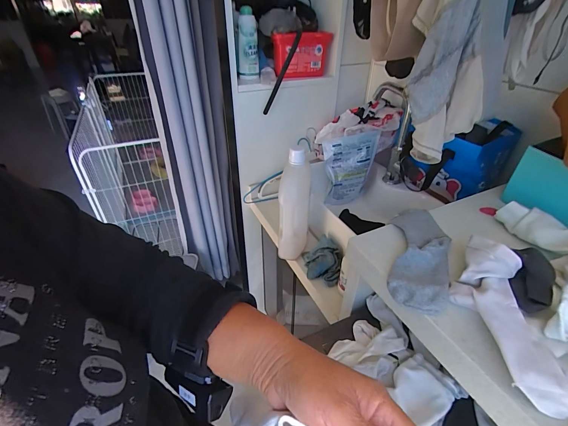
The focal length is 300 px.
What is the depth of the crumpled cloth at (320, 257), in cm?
74.0
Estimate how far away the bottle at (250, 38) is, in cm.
82.7
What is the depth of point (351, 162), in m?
0.884
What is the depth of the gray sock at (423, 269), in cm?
45.7
